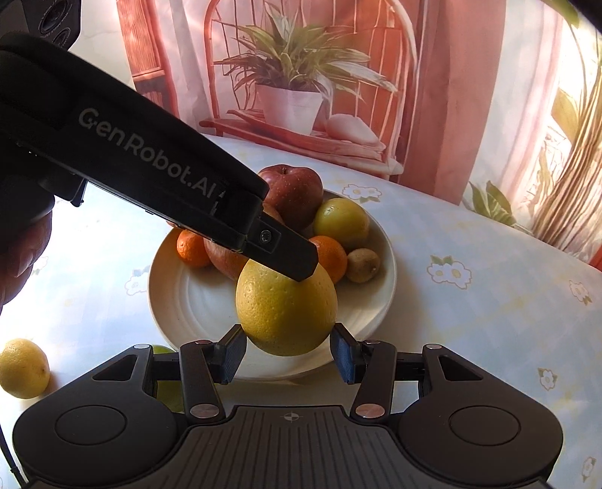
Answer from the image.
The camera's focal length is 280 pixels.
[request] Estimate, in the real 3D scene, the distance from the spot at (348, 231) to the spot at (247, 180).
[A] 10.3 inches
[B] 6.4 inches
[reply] B
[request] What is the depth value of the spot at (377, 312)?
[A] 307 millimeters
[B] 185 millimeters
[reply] B
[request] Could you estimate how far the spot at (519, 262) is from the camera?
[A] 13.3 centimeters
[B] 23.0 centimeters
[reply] B
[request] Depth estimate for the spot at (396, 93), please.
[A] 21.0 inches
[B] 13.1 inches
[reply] B
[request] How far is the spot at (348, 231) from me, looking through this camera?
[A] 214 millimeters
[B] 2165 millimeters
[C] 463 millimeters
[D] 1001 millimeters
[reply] A
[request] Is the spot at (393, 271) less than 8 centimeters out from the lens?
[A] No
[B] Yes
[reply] A
